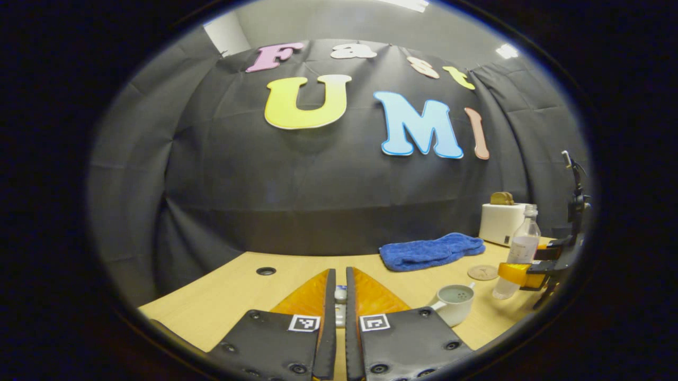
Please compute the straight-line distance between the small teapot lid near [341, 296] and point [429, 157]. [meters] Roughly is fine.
about 0.64m
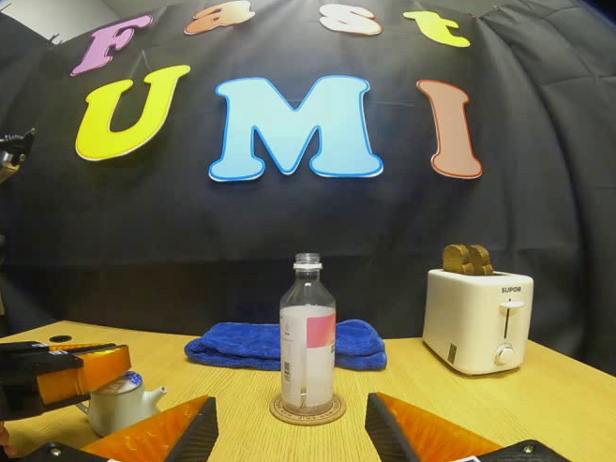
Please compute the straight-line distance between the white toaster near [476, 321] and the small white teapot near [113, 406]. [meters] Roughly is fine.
about 0.43m
